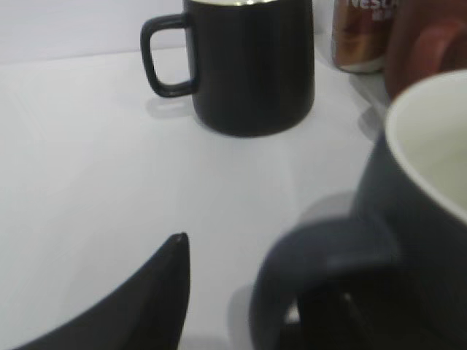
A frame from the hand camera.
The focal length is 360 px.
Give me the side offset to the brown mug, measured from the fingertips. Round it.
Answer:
right by 0.10m
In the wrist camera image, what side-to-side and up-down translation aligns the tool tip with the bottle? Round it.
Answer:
right by 0.09m, then up by 0.08m
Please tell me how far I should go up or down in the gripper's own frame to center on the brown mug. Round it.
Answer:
up by 0.06m
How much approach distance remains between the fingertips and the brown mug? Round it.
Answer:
0.10m
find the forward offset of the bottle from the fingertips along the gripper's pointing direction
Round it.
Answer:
0.20m
